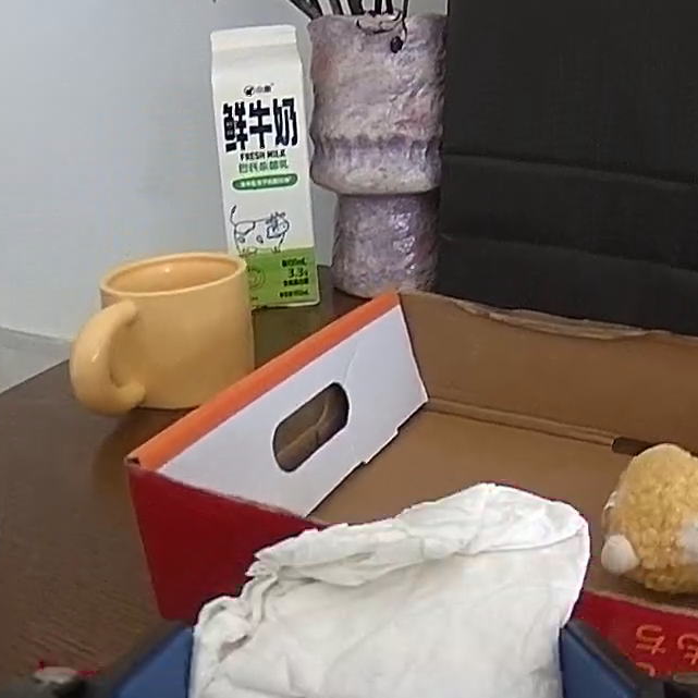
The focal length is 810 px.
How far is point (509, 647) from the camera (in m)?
0.129
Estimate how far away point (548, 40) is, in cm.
52.4
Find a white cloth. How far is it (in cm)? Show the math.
Pixel: (377, 689)
Opposite edges: (190, 696), (558, 663)
Apparent size = sqrt((558 - 190)^2 + (696 - 663)^2) = 369 px
Real size: about 6.1 cm
Distance from the camera = focal length * real size / apparent size = 810 * 6.1 / 369 = 13.4 cm
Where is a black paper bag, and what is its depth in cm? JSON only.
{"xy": [613, 46], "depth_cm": 50.3}
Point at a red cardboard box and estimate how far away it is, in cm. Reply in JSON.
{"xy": [414, 400], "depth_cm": 46.4}
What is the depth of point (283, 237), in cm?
64.2
